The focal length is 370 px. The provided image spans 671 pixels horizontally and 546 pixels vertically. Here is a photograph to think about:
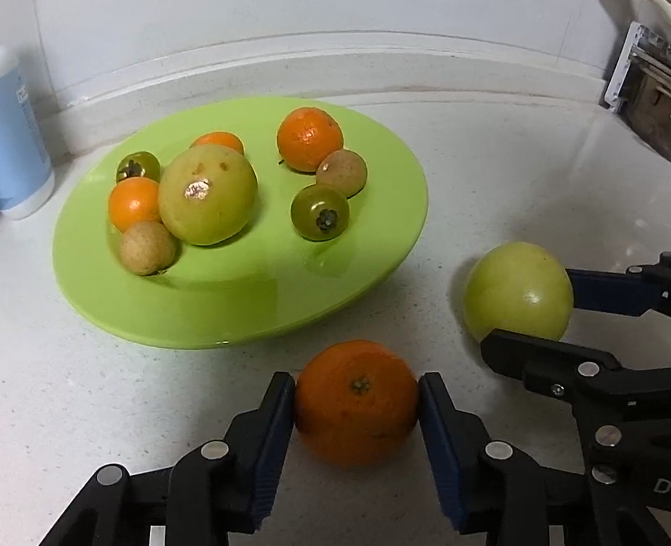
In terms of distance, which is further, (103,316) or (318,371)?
(103,316)

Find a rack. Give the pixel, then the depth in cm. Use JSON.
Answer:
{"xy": [622, 68], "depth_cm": 36.2}

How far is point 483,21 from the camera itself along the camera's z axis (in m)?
0.314

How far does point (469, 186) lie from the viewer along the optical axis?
0.761ft

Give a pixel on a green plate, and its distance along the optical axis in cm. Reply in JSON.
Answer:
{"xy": [253, 301], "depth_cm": 14.8}

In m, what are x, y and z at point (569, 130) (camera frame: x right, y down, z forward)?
(0.263, -0.167, 0.332)

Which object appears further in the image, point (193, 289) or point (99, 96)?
point (99, 96)

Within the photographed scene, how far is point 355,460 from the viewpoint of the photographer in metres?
0.099

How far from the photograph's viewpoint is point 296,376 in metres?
0.140

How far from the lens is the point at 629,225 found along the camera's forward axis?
223 mm

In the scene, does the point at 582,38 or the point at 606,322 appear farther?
the point at 582,38

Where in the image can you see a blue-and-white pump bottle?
(0,111)

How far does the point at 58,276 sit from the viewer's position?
144mm

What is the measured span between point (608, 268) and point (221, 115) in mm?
298

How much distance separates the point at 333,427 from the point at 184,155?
0.129 metres

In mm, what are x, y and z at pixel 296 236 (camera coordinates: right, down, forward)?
(-20, -18, 184)

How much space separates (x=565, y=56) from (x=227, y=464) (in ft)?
1.894

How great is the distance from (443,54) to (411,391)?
0.356 meters

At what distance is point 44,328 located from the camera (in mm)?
147

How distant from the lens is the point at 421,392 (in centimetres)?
10.7

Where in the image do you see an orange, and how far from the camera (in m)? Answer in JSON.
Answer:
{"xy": [356, 401], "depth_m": 0.099}
